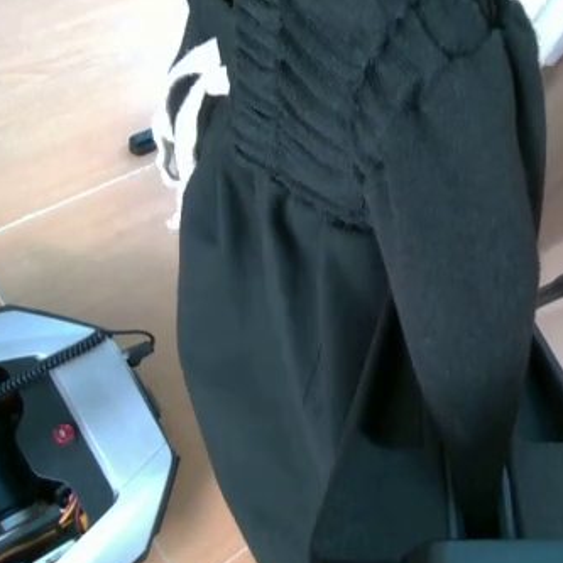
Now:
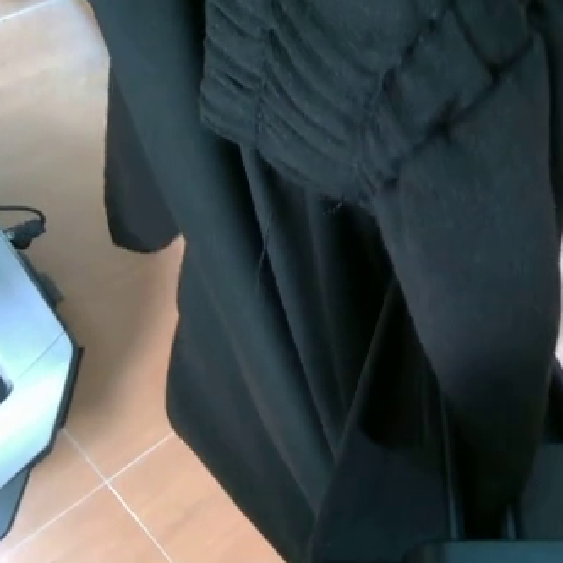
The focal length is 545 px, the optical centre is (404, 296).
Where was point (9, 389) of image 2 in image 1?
[116, 496]
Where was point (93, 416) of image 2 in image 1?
[181, 526]
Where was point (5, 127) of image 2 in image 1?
[123, 262]
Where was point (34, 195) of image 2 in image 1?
[143, 320]
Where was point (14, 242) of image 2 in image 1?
[129, 361]
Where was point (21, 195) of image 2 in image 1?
[133, 320]
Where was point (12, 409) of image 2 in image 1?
[119, 514]
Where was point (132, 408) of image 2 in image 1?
[215, 518]
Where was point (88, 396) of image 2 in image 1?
[179, 505]
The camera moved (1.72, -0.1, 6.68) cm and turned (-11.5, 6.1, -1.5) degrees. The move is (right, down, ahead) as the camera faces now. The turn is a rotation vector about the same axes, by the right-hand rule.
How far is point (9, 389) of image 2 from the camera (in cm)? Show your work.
Same point in image 1: (116, 496)
Lens distortion: too large to triangulate
Estimated depth ≈ 73.2 cm
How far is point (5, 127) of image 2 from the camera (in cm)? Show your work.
Same point in image 1: (123, 262)
Lens distortion: too large to triangulate
Estimated depth ≈ 98.4 cm
